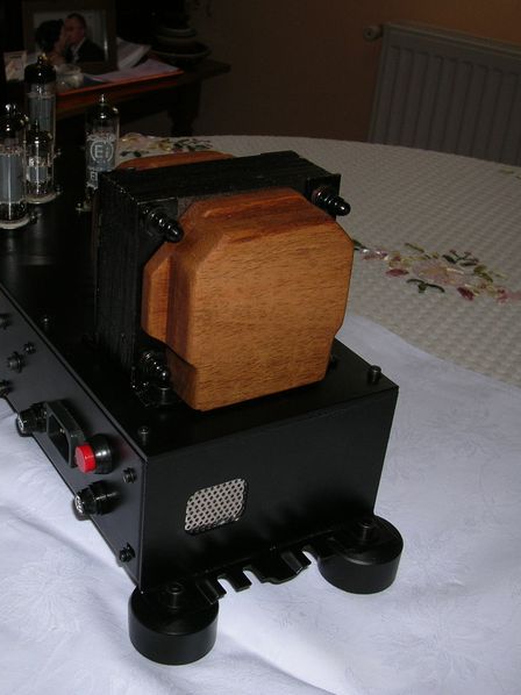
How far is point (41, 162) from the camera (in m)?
0.594
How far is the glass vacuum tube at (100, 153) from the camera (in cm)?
58.5
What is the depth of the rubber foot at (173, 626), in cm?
40.3
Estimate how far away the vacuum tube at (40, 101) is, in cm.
66.7
